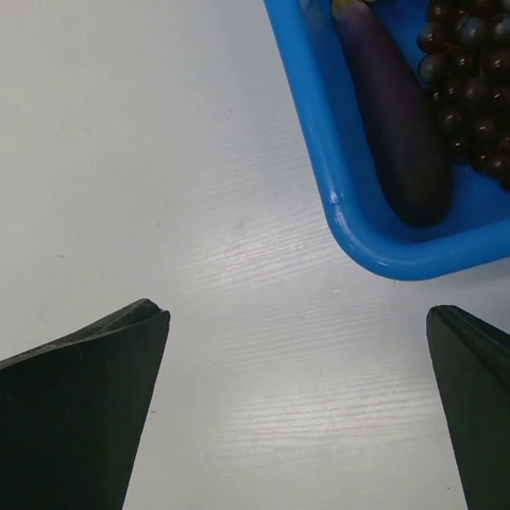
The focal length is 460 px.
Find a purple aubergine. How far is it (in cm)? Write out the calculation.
Position in the image: (407, 148)
Edges: (363, 118), (426, 100)
Size in pixels = sqrt((426 - 363)^2 + (118 - 100)^2) = 66 px
Physical size: about 4.4 cm
Depth = focal length * physical size / size in pixels = 460 * 4.4 / 66 = 30.7 cm
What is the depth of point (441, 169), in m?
0.31
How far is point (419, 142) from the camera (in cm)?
30.5
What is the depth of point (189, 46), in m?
0.41
